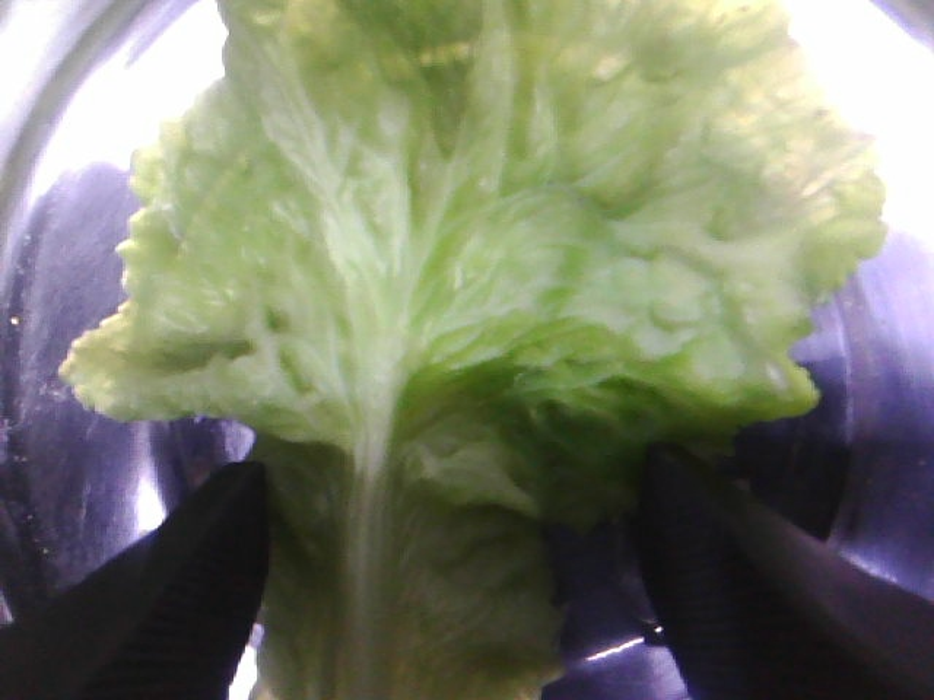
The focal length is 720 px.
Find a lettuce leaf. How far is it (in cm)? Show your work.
Pixel: (477, 248)
Edge pixels: (72, 350), (787, 350)
Apparent size = 787 - 72 = 715 px
Actual size ≈ 10.2 cm
Distance from the camera = focal length × actual size / apparent size = 720 × 10.2 / 715 = 10.3 cm
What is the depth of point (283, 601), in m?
0.114
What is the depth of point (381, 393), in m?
0.101
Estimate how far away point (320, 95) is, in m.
0.096
